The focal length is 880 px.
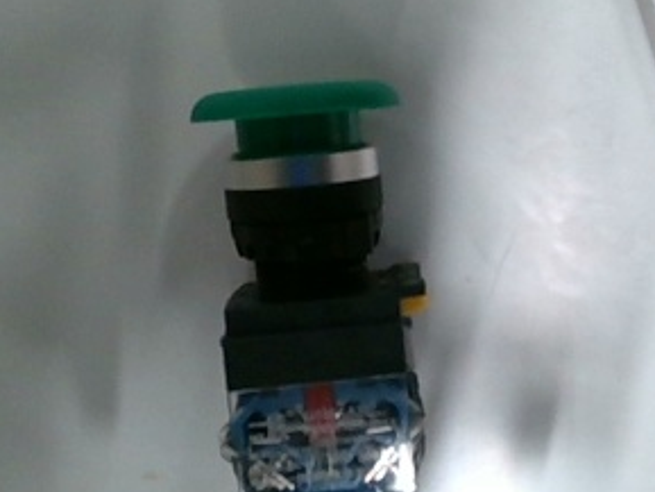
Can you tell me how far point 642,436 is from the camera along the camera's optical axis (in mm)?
194

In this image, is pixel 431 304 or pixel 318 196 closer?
pixel 318 196

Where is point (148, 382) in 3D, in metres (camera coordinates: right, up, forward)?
(-0.040, -0.030, 0.202)

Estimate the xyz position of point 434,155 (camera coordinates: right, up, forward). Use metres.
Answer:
(0.024, 0.020, 0.193)

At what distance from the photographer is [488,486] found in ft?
0.651

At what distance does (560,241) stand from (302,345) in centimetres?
6.5

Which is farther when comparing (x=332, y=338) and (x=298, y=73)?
(x=298, y=73)

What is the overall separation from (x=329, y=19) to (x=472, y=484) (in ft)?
0.357

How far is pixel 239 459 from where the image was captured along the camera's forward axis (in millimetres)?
171

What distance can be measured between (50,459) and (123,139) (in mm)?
74

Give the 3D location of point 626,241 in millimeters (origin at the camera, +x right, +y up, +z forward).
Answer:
(67, 1, 191)

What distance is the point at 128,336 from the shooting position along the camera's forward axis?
202 millimetres

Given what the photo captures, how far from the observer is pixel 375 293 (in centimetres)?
16.7

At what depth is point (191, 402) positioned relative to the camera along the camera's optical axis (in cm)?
20.2

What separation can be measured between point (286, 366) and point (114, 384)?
0.179 ft

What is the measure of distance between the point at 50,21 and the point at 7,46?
1.1 centimetres

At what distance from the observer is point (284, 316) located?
168mm

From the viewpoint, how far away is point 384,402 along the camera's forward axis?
0.546ft

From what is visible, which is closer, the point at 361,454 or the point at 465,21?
the point at 361,454

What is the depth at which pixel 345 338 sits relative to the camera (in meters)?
0.166
